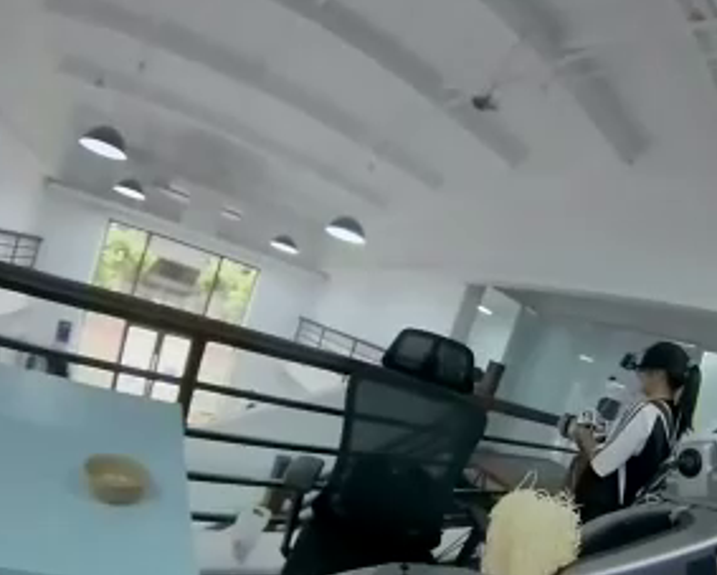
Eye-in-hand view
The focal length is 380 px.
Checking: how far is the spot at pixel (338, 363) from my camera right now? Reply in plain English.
The spot at pixel (338, 363) appears at a camera distance of 147.2 centimetres.
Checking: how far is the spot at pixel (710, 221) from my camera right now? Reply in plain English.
The spot at pixel (710, 221) appears at a camera distance of 247.6 centimetres.
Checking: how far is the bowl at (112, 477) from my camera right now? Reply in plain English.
The bowl at (112, 477) appears at a camera distance of 56.4 centimetres.
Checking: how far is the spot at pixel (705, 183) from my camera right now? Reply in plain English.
The spot at pixel (705, 183) appears at a camera distance of 259.7 centimetres.
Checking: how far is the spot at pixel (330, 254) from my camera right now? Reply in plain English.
The spot at pixel (330, 254) appears at a camera distance of 765.0 centimetres.
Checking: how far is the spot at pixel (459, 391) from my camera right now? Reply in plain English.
The spot at pixel (459, 391) appears at a camera distance of 130.2 centimetres.
